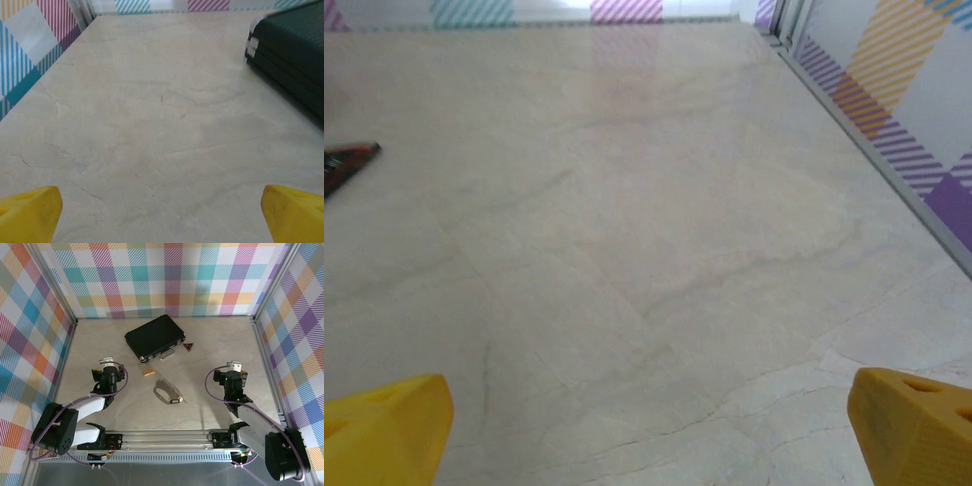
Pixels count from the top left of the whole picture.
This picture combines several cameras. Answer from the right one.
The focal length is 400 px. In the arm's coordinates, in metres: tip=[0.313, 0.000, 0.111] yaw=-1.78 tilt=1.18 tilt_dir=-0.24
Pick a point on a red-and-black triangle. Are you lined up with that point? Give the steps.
Red-and-black triangle: at (346, 166)
Spot straight below the gripper: (632, 483)
Gap right in the image ≈ -0.200 m
Gap up in the image ≈ 0.183 m
Image right, in the arm's axes = (cos(yaw), sin(yaw)) = (cos(-1.78), sin(-1.78)) = (-0.208, -0.978)
Image up, in the arm's axes = (-sin(yaw), cos(yaw)) = (0.978, -0.208)
Move = gap right · image right + gap up · image up = -0.200 · (-0.208, -0.978) + 0.183 · (0.978, -0.208) = (0.221, 0.158) m
New position = tip + move = (0.313, 0.000) + (0.221, 0.158) = (0.534, 0.158) m
Length of the move = √(0.221² + 0.158²) = 0.272 m
Lined up (within 0.02 m)? 0.272 ≥ 0.02, so no
